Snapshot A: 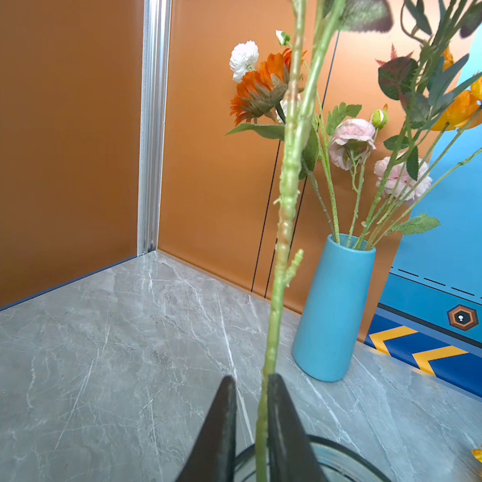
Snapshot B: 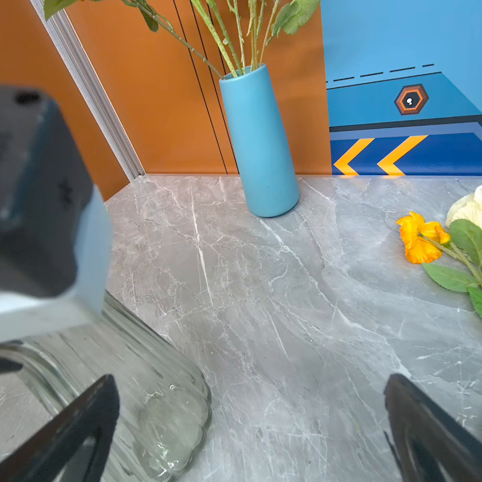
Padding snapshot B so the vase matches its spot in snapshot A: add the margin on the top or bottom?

top

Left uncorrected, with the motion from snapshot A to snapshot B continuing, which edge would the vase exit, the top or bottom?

top

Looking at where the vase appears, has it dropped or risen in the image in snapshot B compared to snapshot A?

risen

